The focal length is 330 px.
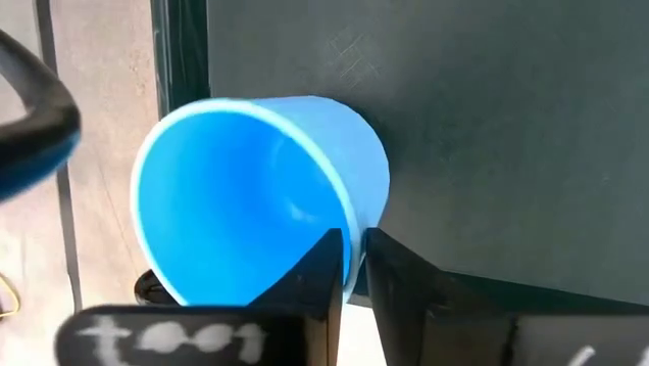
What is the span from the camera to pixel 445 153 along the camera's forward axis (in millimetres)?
176

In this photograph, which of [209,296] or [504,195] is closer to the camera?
[209,296]

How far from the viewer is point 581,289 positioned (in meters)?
0.176

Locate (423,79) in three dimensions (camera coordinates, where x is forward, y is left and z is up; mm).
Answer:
(169, -51, 53)

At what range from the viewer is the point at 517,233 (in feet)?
0.581

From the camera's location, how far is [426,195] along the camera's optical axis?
18.4 centimetres

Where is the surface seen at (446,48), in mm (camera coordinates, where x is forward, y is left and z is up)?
(163, -60, 66)

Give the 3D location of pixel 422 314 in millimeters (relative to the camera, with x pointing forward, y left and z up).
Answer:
(60, -18, -24)

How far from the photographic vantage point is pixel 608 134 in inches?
6.08

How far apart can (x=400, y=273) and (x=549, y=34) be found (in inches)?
5.74

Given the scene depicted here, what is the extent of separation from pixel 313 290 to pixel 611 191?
0.572 ft

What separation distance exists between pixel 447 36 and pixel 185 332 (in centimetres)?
17.1

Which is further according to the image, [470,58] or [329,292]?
[470,58]

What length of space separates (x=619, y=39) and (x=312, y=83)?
142mm

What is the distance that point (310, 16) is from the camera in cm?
17.5

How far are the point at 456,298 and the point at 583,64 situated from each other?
14.9cm

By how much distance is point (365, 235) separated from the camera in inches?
4.04

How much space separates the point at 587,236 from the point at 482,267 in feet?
0.177

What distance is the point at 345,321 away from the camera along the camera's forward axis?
0.752ft

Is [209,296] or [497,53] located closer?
[209,296]

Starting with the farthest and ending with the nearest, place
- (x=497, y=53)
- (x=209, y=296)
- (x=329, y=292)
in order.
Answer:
(x=497, y=53), (x=209, y=296), (x=329, y=292)

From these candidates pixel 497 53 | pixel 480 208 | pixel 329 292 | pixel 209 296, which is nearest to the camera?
pixel 329 292

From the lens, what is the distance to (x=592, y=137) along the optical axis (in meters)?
0.156
